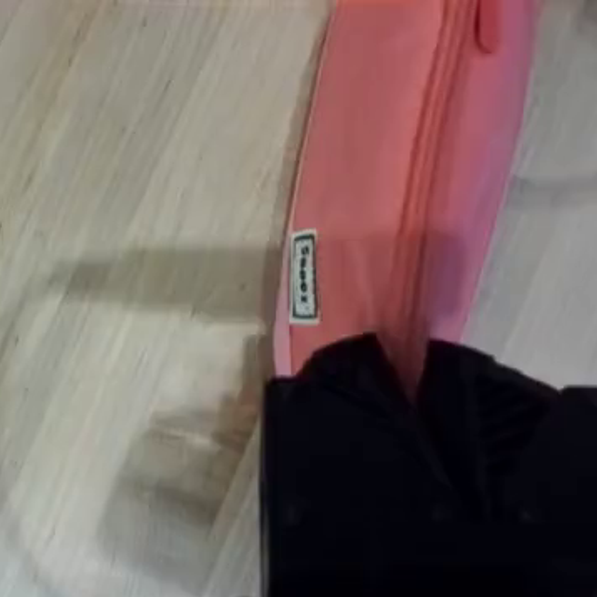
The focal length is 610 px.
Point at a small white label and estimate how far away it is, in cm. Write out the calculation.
Location: (303, 276)
Endpoints: (302, 231), (304, 325)
Size in pixels = √((304 - 302)² + (325 - 231)²) = 94 px
Real size ≈ 3.3 cm
Distance = focal length · real size / size in pixels = 610 · 3.3 / 94 = 21.4 cm
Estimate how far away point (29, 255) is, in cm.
28.2
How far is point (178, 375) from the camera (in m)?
0.281
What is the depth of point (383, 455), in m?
0.137
